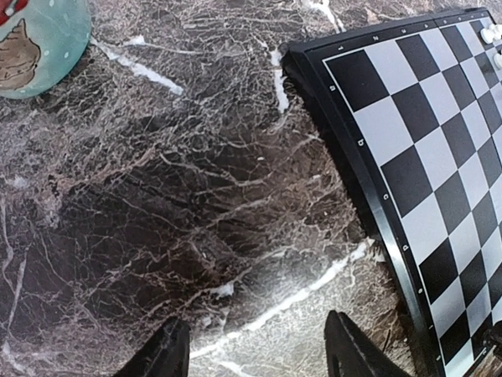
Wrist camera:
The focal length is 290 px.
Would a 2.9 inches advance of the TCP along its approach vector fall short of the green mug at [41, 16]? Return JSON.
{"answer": false}
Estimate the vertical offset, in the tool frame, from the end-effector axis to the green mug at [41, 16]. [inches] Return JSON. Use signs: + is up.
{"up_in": 4.4}
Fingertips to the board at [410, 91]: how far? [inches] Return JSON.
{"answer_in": 6.1}
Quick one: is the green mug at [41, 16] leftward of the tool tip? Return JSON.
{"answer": true}
